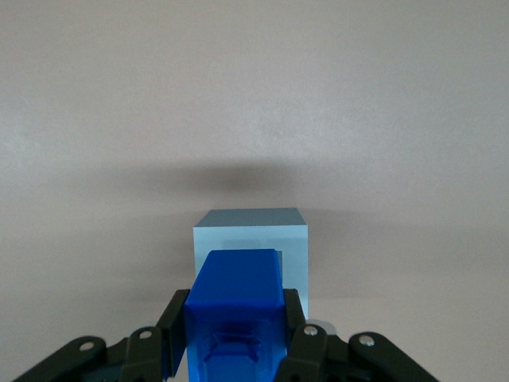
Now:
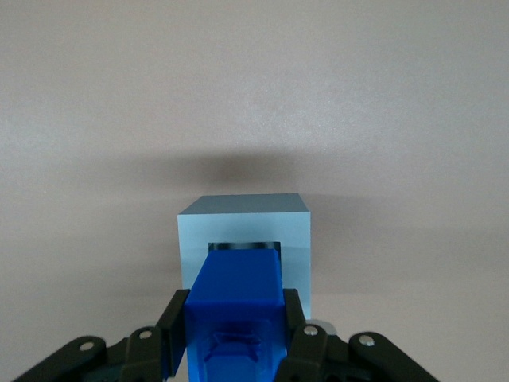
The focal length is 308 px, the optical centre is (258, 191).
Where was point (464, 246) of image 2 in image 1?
[445, 255]
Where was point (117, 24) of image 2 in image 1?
[137, 58]
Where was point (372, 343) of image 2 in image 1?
on the gripper
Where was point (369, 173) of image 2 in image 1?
[359, 190]
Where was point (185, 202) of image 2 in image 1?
[195, 215]
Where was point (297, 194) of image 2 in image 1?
[296, 209]
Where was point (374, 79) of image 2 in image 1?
[363, 108]
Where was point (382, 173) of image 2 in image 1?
[371, 190]
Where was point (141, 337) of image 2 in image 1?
on the gripper
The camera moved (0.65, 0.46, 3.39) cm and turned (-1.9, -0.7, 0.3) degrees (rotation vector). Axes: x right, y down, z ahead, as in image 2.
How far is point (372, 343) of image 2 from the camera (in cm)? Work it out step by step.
In image 1: it moves with the camera, so can't triangulate
Depth ≈ 9.6 cm
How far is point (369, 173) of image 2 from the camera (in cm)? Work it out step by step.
In image 1: (359, 190)
Lens distortion: small
With the camera's turn undone = (359, 190) rotated by (1.9, 0.7, -0.3) degrees = (363, 179)
Disparity in x = 363 - 369 = -6 px, too small to triangulate
Depth ≈ 27.8 cm
